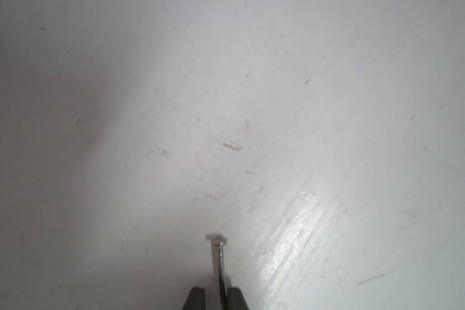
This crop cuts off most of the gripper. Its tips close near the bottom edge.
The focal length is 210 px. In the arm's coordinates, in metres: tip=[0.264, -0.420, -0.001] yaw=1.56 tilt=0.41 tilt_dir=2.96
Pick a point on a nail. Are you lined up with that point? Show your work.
Nail: pixel (222, 282)
Spot straight below the gripper: (218, 297)
Error right in the picture ≈ 0.001 m
Error up in the picture ≈ 0.012 m
Picture right, in the arm's axes = (cos(yaw), sin(yaw)) = (cos(1.56), sin(1.56)) = (0.011, 1.000)
Picture up, in the arm's axes = (-sin(yaw), cos(yaw)) = (-1.000, 0.011)
Move = error right · picture right + error up · picture up = 0.001 · (0.011, 1.000) + 0.012 · (-1.000, 0.011) = (-0.012, 0.001) m
Goal = tip + move = (0.264, -0.420) + (-0.012, 0.001) = (0.252, -0.419) m
Distance to move = √((-0.012)² + 0.001²) = 0.012 m
Lined up (within 0.02 m)? 0.012 < 0.02, so yes
